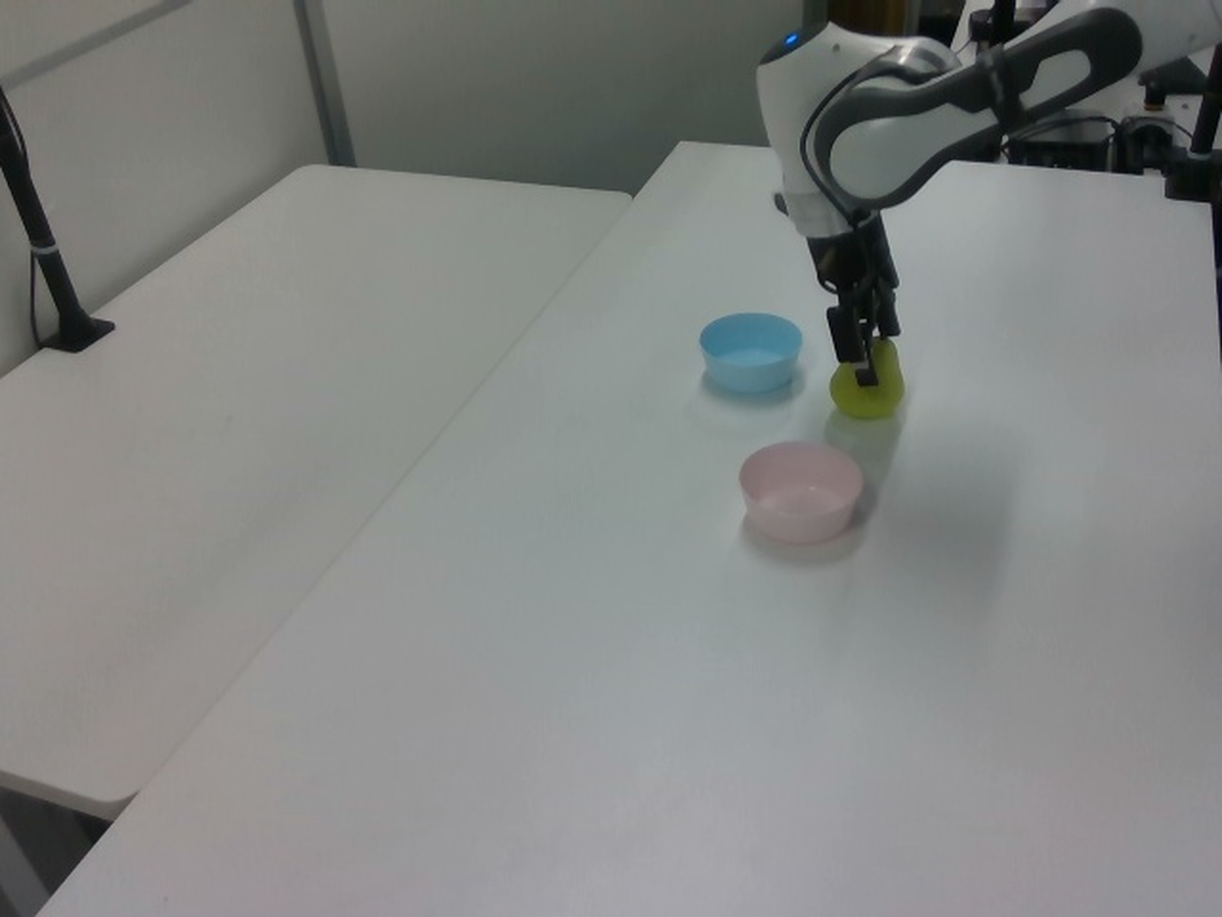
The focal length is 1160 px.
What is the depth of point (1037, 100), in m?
0.89
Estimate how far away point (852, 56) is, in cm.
101.9
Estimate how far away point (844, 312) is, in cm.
112.5
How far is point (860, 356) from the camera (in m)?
1.14
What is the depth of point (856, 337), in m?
1.13
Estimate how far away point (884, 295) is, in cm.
120.7
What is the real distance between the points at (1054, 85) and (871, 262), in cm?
27.9
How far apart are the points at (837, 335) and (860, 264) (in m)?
0.07
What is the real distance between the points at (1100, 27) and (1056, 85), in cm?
4.8
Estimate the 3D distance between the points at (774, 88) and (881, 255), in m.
0.20
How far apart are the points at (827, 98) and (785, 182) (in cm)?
9.5
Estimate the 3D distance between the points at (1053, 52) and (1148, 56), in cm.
7.1
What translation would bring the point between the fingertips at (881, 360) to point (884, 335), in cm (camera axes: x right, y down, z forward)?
1.1, -2.9, 3.1
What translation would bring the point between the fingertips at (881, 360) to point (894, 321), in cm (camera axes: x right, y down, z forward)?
1.8, -4.2, 1.6
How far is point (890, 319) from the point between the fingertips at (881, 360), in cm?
4.9
